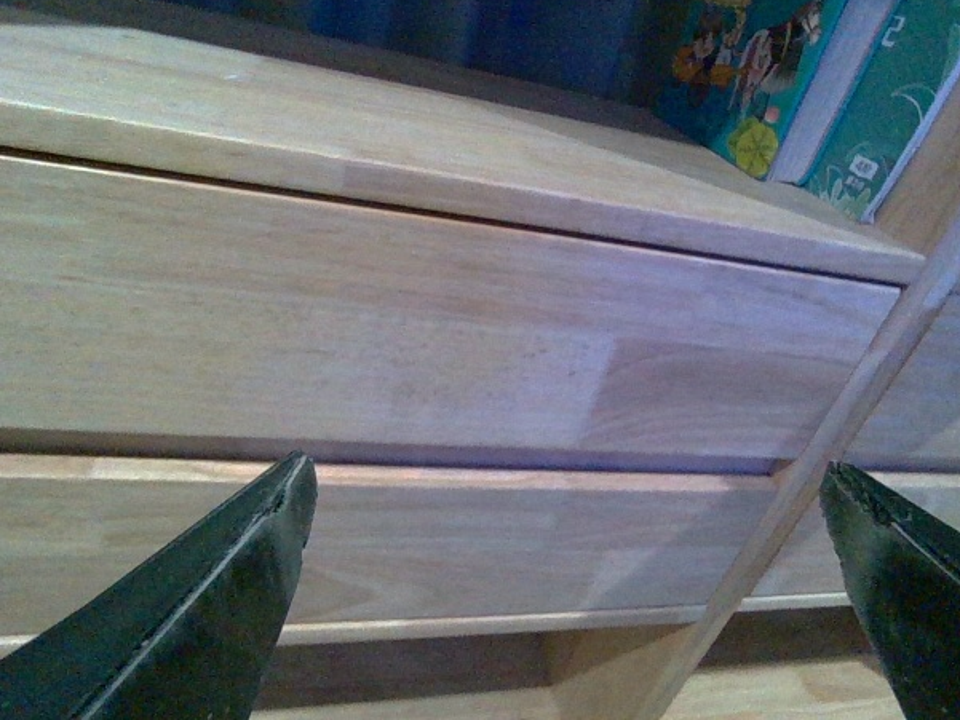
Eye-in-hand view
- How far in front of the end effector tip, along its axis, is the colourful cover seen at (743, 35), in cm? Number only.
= 40.9
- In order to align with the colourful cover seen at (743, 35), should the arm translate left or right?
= right
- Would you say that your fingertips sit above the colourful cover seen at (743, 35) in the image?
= no
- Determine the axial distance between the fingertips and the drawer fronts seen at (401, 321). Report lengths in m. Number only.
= 0.191
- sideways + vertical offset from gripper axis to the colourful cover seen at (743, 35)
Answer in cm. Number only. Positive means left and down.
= (-15.3, -3.6)
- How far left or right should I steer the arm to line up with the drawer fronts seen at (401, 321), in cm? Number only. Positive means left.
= 6.0
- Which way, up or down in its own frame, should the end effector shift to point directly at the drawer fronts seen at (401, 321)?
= down
